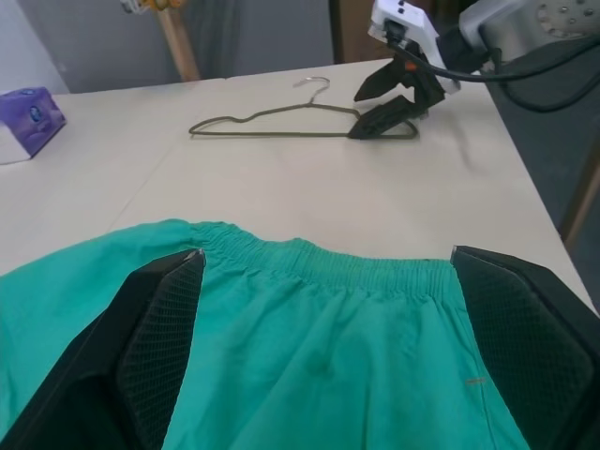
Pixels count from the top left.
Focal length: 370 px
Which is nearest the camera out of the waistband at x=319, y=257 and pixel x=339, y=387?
pixel x=339, y=387
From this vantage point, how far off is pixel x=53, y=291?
10.4 inches
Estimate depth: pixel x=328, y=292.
9.3 inches
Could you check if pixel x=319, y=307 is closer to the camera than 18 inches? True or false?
true
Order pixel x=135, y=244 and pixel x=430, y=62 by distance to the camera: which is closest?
pixel x=135, y=244
